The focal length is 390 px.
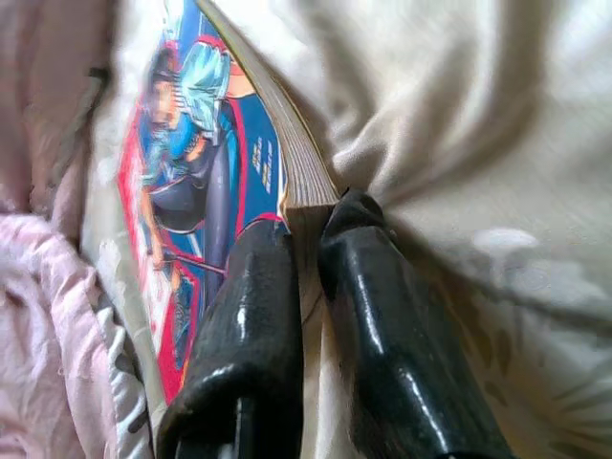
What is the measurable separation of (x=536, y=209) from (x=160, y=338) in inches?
6.84

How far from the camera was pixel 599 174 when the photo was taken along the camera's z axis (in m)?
0.062

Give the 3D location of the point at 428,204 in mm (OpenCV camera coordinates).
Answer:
(27, -5, 84)

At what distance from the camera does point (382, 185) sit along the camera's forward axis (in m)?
0.090

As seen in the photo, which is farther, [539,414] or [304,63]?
[304,63]

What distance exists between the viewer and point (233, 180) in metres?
0.132

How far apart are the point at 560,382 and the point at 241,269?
6.6 cm

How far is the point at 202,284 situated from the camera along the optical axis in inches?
5.84

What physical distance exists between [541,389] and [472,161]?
0.049m

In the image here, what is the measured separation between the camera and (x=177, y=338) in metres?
0.167

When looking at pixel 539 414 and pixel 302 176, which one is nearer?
pixel 539 414

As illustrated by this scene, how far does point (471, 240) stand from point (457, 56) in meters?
0.036

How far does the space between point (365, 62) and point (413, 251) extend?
49mm

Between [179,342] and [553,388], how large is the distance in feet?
0.457

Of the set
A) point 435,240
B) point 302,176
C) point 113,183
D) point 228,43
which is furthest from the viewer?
point 113,183

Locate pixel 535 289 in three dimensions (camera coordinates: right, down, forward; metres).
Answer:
(0.043, 0.012, 0.071)

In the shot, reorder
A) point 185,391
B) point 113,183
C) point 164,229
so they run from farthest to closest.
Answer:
1. point 113,183
2. point 164,229
3. point 185,391

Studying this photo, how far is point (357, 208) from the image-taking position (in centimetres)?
9.1

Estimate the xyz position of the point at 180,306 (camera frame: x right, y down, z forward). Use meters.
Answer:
(-0.055, 0.036, 0.166)

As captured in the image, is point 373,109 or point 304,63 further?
point 304,63

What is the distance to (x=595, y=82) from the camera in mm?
61

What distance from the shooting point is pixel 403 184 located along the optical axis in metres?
0.086

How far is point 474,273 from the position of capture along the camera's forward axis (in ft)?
0.255
